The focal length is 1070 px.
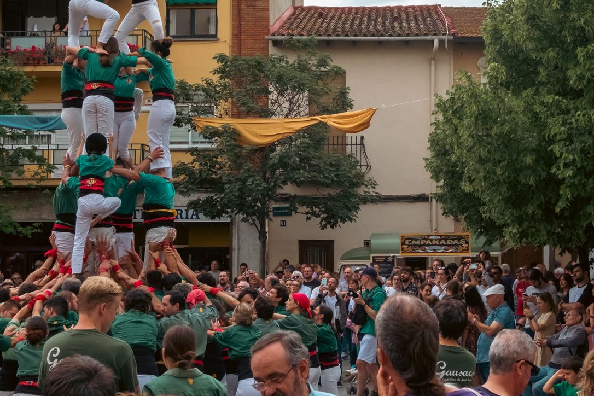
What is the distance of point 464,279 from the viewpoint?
64.9 ft

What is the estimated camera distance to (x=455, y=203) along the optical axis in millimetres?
26196

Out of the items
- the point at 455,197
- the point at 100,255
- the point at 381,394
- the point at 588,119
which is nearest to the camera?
the point at 381,394

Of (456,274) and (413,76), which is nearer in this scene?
(456,274)

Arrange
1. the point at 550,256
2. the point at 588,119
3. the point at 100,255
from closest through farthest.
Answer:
the point at 100,255 < the point at 588,119 < the point at 550,256

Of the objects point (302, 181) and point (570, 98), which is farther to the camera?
point (302, 181)

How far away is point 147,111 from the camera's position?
31.0m

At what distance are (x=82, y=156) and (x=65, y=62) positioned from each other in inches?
68.6

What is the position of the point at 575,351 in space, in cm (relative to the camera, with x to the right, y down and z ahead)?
(261, 144, 1001)

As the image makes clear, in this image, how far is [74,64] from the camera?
583 inches

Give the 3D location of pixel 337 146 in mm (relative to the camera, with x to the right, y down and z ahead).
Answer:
(1159, -1489, 30631)

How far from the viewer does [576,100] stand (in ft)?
59.1

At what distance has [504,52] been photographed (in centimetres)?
1968

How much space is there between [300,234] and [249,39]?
5.87 meters

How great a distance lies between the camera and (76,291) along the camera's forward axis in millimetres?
9557

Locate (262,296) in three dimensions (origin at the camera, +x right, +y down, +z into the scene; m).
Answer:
(-0.31, 0.86, 9.49)

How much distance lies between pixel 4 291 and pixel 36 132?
17312 millimetres

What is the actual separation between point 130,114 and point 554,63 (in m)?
7.75

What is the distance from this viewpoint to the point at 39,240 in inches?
1229

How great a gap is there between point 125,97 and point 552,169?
7.23 meters

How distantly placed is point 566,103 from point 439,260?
5.76 metres

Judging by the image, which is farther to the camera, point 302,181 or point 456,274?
point 302,181

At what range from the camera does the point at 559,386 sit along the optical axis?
10143mm
